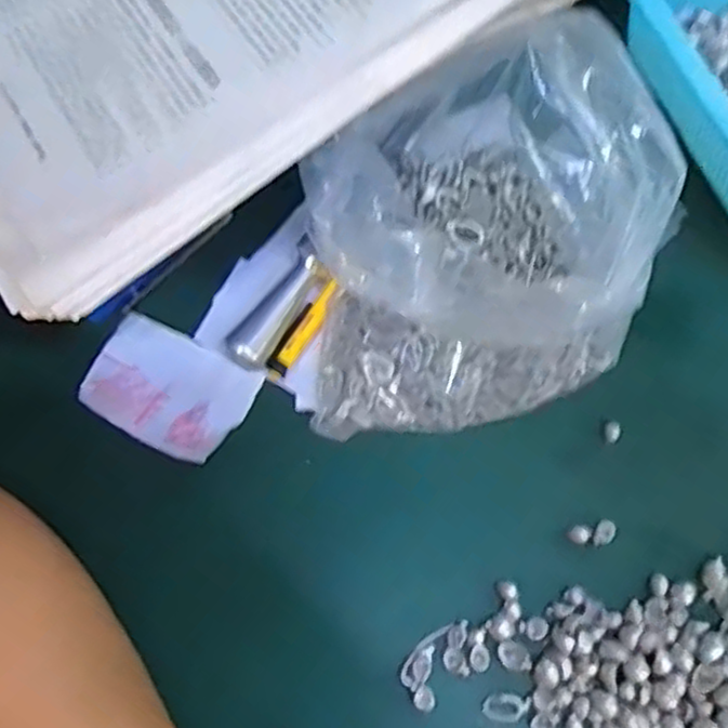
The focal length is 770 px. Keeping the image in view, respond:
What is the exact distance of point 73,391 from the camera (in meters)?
0.364

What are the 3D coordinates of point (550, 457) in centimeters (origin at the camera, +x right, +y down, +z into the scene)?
(8.7, 4.3, 36.6)

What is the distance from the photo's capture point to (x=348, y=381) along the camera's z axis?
35.8 cm

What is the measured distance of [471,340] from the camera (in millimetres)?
355

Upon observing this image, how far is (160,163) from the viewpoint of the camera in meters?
0.292

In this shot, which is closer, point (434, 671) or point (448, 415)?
point (434, 671)

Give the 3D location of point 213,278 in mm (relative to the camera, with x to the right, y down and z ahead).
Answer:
(-76, -43, 389)

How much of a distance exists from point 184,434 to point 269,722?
13.0 centimetres

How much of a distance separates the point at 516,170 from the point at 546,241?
0.132ft

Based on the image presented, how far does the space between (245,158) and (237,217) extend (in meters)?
0.108

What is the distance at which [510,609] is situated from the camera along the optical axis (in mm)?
336

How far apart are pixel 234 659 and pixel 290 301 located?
16.2 centimetres

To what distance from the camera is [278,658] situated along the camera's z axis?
0.335 m

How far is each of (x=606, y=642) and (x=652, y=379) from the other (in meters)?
0.121

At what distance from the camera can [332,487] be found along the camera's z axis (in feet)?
1.187

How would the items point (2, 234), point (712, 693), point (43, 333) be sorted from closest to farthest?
point (2, 234)
point (712, 693)
point (43, 333)

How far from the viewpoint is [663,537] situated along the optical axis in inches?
13.82

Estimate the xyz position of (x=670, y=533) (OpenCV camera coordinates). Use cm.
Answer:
(13.6, 7.5, 35.1)

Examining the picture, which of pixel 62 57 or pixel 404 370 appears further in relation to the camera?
pixel 404 370

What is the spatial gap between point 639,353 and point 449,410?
0.316ft

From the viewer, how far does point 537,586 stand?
1.131 ft

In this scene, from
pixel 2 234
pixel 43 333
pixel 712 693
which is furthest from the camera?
pixel 43 333
